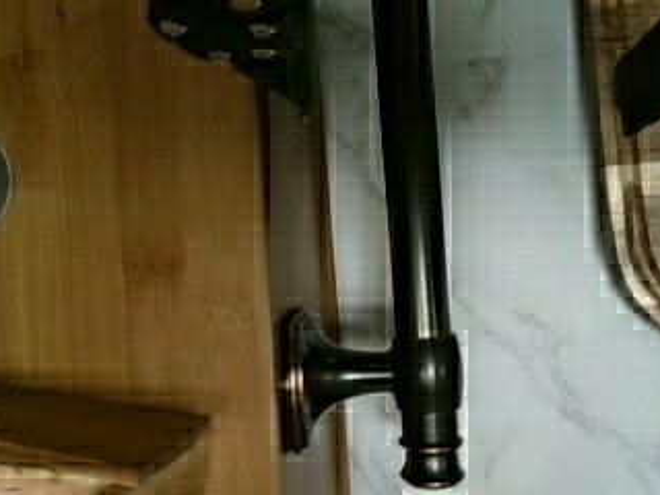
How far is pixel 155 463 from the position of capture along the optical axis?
17.0 cm

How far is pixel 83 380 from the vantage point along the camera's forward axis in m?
0.216

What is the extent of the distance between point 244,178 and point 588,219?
0.604 ft

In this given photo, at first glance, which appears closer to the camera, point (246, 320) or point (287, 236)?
point (246, 320)

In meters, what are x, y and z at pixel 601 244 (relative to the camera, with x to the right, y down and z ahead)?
(0.131, -0.002, 0.306)

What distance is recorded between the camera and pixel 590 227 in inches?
12.09

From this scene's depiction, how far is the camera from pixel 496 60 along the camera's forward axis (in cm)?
31.3

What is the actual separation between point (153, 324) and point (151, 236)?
2.9 cm

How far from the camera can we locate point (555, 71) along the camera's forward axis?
1.010ft

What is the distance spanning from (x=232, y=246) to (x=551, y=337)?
0.595 feet

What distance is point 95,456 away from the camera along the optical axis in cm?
16.6

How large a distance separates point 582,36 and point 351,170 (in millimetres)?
128

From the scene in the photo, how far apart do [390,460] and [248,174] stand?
7.50 inches

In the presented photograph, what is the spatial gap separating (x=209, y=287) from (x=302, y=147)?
0.088 metres

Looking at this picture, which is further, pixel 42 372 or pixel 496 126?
pixel 496 126

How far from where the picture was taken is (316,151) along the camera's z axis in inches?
11.96

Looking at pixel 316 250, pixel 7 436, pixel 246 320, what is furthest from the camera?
pixel 316 250

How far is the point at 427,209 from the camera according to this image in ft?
0.791

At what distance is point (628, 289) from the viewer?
291 mm

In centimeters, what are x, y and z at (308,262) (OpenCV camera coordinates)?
(-0.9, 0.7, 27.3)

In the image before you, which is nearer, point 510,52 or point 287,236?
point 287,236

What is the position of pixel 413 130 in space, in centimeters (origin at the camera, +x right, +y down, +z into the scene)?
(3.2, -4.4, 24.0)

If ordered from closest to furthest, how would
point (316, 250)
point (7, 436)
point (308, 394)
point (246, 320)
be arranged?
point (7, 436)
point (246, 320)
point (308, 394)
point (316, 250)
